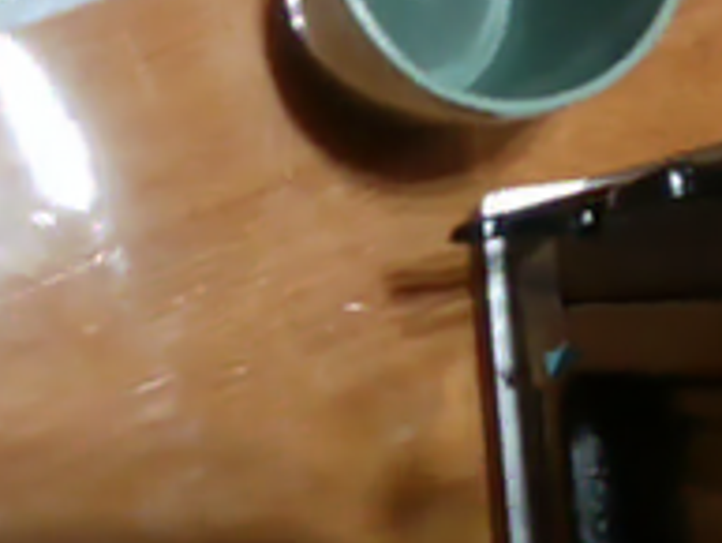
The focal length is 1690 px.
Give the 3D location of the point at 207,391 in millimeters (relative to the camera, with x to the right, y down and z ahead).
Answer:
(-42, 33, 461)

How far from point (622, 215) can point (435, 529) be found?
0.458 ft

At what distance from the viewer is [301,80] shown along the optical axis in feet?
1.541

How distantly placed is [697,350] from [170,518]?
0.177 meters

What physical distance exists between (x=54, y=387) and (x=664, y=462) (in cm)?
16.7

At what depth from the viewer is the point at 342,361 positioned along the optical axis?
470 millimetres

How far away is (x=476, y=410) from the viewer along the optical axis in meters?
0.478

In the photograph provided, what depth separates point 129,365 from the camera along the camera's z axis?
1.498 feet

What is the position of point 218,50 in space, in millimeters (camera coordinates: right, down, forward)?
(-39, -60, 465)

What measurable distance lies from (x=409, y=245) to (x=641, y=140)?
0.239 ft

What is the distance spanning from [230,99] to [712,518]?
0.608 ft

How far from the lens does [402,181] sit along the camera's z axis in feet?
1.559

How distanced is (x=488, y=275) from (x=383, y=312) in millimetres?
32

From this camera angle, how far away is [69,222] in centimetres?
45.4

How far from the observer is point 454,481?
0.475m

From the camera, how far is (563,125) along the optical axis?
0.486 meters

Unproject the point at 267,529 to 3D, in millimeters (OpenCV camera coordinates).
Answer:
(-26, 71, 463)

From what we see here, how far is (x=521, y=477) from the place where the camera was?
459 mm
